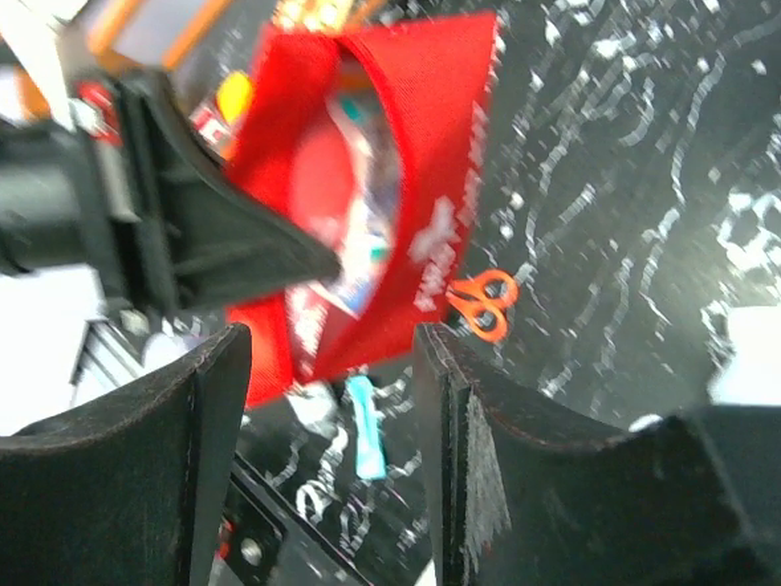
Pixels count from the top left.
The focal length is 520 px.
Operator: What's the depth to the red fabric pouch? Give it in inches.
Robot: 7.9 in.
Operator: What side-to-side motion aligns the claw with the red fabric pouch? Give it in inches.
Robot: 1.5 in right.
